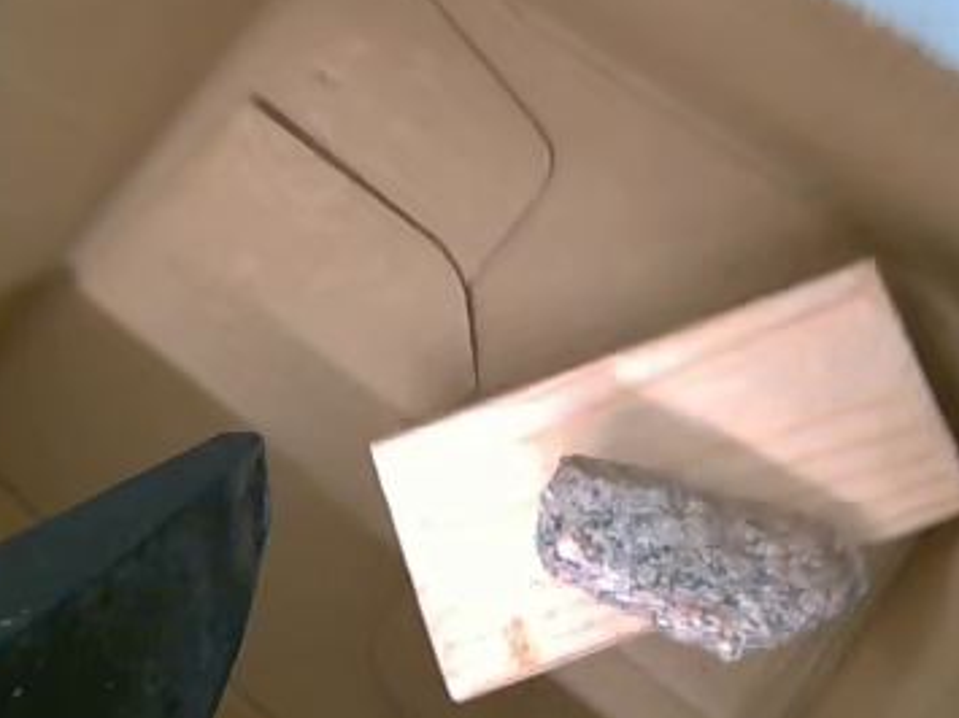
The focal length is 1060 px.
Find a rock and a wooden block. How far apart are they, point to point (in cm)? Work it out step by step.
Rock: pixel (730, 576), depth ≈ 19.9 cm
Wooden block: pixel (790, 400), depth ≈ 23.7 cm
Offset across the image ≈ 3.5 cm
Depth offset = 23.7 - 19.9 = 3.8 cm
Distance = √(offset across the image² + depth offset²) = √(3.5² + 3.8²) = 5.2 cm
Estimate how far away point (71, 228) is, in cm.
28.7
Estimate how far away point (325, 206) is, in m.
0.293
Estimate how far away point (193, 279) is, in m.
0.291
